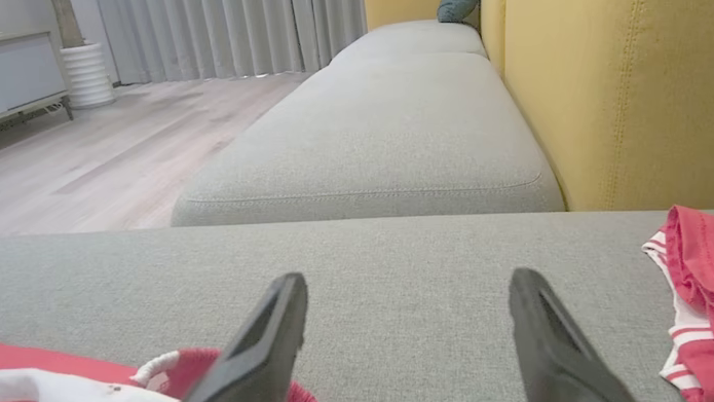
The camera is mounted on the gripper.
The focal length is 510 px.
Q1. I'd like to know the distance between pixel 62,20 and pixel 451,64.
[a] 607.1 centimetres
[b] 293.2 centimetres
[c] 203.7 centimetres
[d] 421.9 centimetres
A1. [b]

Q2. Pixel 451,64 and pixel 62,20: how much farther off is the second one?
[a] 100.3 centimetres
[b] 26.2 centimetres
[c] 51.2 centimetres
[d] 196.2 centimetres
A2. [d]

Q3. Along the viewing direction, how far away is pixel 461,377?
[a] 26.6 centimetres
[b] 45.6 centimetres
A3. [a]

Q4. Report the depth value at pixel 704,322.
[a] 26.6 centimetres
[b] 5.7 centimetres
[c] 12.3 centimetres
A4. [a]

